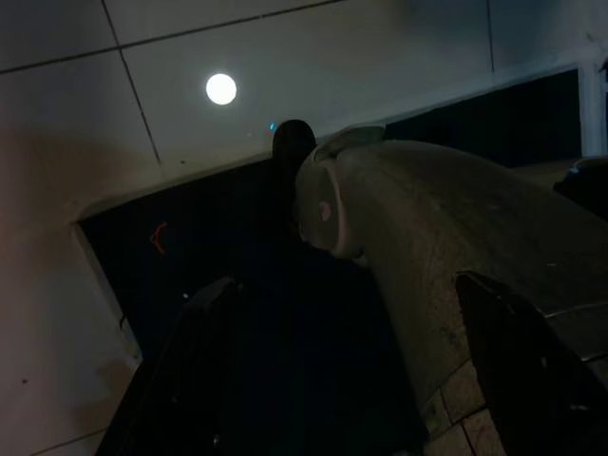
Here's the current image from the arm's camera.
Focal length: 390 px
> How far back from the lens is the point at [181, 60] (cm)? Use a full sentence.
The estimated depth of the point at [181, 60] from the camera is 54.5 cm.
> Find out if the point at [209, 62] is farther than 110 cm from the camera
no
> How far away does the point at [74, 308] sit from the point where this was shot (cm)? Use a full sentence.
The range from the camera to the point at [74, 308] is 57.2 cm.
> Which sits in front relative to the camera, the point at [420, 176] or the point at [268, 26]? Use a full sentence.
Comparing the point at [420, 176] and the point at [268, 26], the smaller distance from the camera belongs to the point at [420, 176].
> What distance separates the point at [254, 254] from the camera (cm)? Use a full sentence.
The point at [254, 254] is at a depth of 59.8 cm.
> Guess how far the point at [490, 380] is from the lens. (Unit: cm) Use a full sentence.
The range from the camera to the point at [490, 380] is 9.0 cm.
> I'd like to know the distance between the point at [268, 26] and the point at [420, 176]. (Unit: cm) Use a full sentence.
In the real scene, the point at [268, 26] and the point at [420, 176] are separated by 47.5 cm, point to point.
